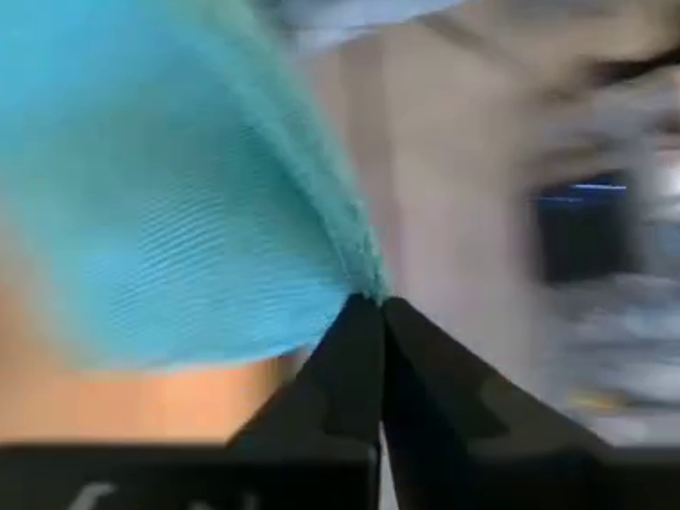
(1) Need depth of the point at <573, 403> from the camera. Reply in plain English.
Solution: It's about 2.99 meters away.
(2) Tell me the distance from the viewpoint to the point at <596, 72>. Reply in plain English.
Solution: The point at <596, 72> sits about 3.19 meters away.
(3) Which of the point at <639, 6> or the point at <365, 334> is the shorter distance from the camera? Reply in plain English.
Solution: The point at <365, 334> is nearer the lens.
(4) Which sits closer to the camera, the point at <639, 9> or the point at <424, 191>, in this frame? Reply in plain English.
Solution: The nearer one is the point at <424, 191>.
